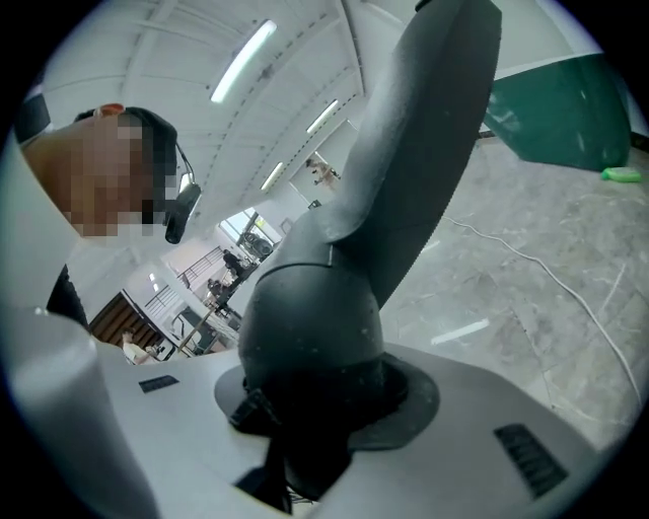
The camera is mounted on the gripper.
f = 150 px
Query: Find the depth of pixel (209, 193). Give it in centimetres. Return JSON.
Result: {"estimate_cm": 312}
Query: Between pixel (457, 243) and pixel (260, 133), what's closest to the camera? Return JSON.
Result: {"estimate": "pixel (457, 243)"}
Query: distance camera pixel (204, 168)
Give it in centimetres. Return JSON.
Result: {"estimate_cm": 240}
Query: If I'm looking through this camera, how far away is pixel (217, 160)? Give it in centimetres. Return JSON.
Result: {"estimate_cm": 251}
